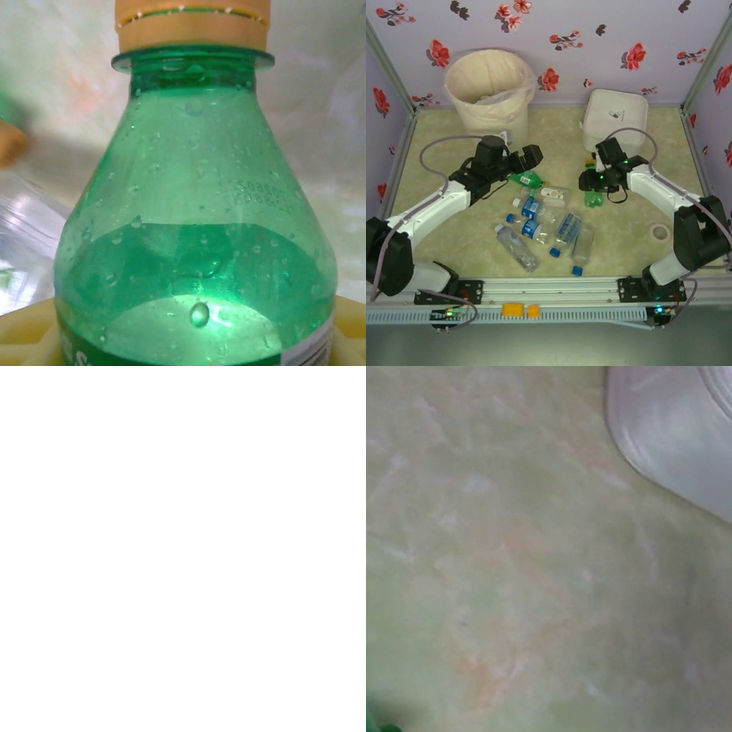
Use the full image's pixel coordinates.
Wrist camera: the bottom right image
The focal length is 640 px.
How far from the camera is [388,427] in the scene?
0.307 meters

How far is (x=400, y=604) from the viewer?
28.8cm

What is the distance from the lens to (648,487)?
1.348 feet

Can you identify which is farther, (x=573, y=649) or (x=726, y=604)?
(x=726, y=604)

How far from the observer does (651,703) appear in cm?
36.3

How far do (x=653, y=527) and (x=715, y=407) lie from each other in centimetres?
9.1

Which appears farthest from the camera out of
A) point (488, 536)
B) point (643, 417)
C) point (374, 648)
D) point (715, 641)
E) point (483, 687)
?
point (715, 641)

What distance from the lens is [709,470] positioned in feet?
1.269

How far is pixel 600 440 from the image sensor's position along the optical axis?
1.294 feet

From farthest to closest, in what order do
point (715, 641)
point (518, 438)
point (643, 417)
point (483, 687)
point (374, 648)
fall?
point (715, 641)
point (643, 417)
point (518, 438)
point (483, 687)
point (374, 648)

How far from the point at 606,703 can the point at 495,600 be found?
84 mm

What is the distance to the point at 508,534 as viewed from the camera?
0.333m

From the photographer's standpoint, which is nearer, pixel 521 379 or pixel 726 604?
pixel 521 379

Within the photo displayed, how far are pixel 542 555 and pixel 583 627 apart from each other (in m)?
0.045

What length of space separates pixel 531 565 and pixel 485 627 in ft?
0.145

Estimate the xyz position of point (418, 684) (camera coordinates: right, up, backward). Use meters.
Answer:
(-0.056, -0.058, -0.283)

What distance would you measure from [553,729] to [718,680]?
5.31 inches

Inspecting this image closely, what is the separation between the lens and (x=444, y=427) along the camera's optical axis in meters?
0.327

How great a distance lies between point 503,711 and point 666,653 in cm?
12.0

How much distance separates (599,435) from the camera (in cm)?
39.6

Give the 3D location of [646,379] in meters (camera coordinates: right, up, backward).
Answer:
(0.058, 0.100, -0.372)

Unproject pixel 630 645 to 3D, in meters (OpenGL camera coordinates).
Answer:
(0.047, -0.055, -0.365)

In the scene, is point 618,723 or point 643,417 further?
point 643,417
